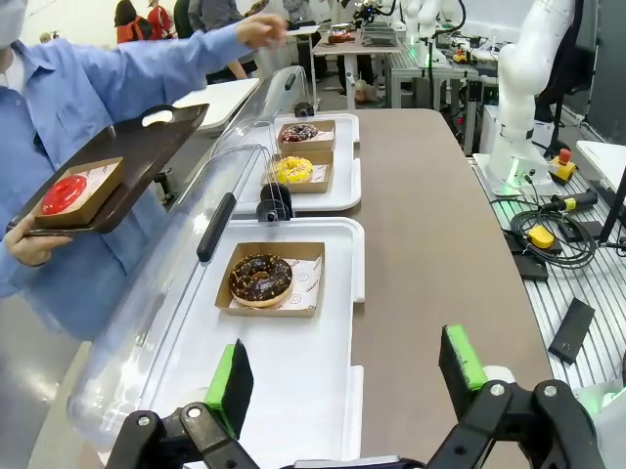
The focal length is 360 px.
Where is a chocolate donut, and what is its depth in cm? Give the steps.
Pixel: (259, 280)
Edge pixels: (229, 281), (290, 281)
Size in pixels = 290 − 229 = 61 px
Real size ≈ 8.9 cm
Distance from the camera = focal length × real size / size in pixels = 360 × 8.9 / 61 = 52.5 cm
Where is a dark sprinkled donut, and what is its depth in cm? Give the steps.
Pixel: (298, 132)
Edge pixels: (283, 132), (317, 132)
Size in pixels = 317 − 283 = 34 px
Real size ≈ 8.6 cm
Distance from the camera = focal length × real size / size in pixels = 360 × 8.6 / 34 = 91.1 cm
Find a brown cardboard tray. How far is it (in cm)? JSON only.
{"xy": [305, 251], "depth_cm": 55.1}
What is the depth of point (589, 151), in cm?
89.5
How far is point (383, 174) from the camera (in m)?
0.740
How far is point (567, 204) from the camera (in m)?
0.770
